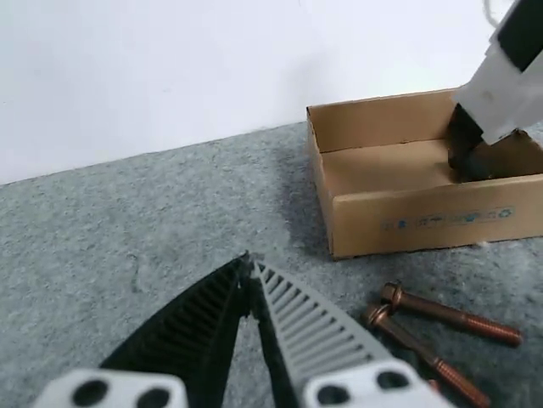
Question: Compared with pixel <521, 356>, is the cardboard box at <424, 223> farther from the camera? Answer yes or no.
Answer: Yes

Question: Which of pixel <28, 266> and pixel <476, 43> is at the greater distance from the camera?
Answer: Pixel <476, 43>

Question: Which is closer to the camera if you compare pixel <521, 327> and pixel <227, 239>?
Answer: Pixel <521, 327>

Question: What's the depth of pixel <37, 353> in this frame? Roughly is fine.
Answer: 255 millimeters

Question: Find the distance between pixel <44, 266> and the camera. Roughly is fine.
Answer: 327 millimeters

